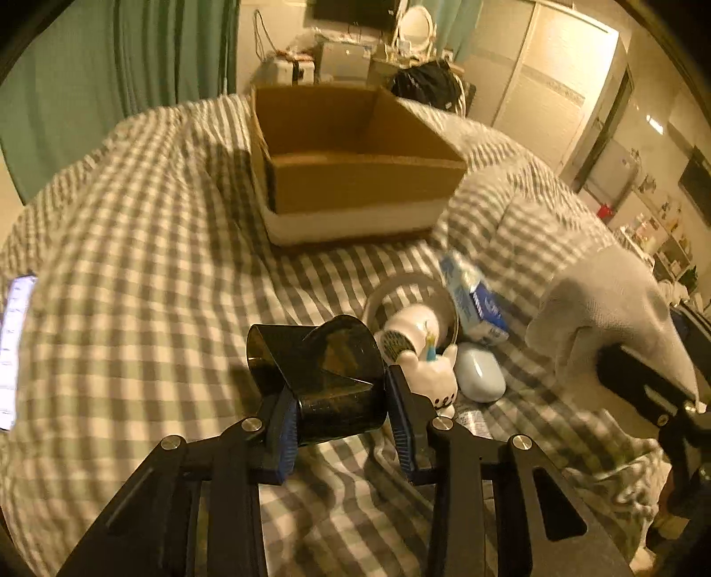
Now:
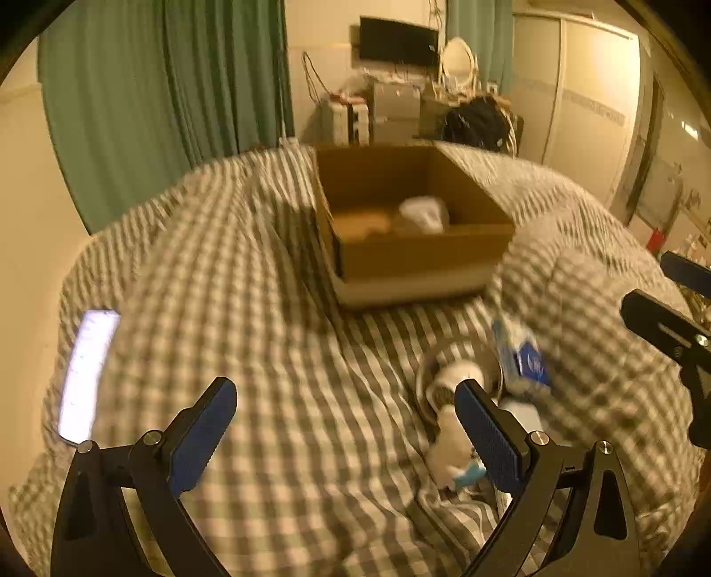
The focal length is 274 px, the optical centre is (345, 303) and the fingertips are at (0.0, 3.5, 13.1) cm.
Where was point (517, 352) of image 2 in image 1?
[473, 293]
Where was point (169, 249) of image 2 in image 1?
[92, 193]
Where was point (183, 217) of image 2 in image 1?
[110, 161]
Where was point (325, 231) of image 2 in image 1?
[258, 160]
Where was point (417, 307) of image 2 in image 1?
[358, 247]
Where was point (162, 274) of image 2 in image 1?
[83, 218]
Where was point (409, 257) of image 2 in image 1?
[349, 186]
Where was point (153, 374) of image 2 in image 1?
[69, 328]
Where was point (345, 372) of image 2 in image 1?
[280, 315]
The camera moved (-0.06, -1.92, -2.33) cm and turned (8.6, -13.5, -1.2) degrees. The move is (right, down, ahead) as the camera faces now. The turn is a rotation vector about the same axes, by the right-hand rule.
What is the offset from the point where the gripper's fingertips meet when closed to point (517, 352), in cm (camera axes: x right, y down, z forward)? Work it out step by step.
In image 1: (473, 293)
Lens distortion: too large to triangulate
Depth by eye ≈ 19.0 cm
Right of the camera ≈ 14.1 cm
Down from the camera ≈ 4.0 cm
Offset = (right, down, depth) - fingertips = (14.1, 4.0, 19.0) - (0.0, 3.5, 13.1) = (14.1, 0.5, 5.9) cm
Would the fingertips close on that exact spot? no
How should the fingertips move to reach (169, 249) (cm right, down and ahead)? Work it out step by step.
In image 1: (92, 193)
Lens distortion: too large to triangulate
Depth by eye ≈ 22.0 cm
Right of the camera ≈ -16.9 cm
Down from the camera ≈ -5.2 cm
Offset = (right, down, depth) - fingertips = (-16.9, -5.2, 22.0) - (0.0, 3.5, 13.1) = (-16.9, -8.7, 8.9) cm
Would the fingertips close on that exact spot? no
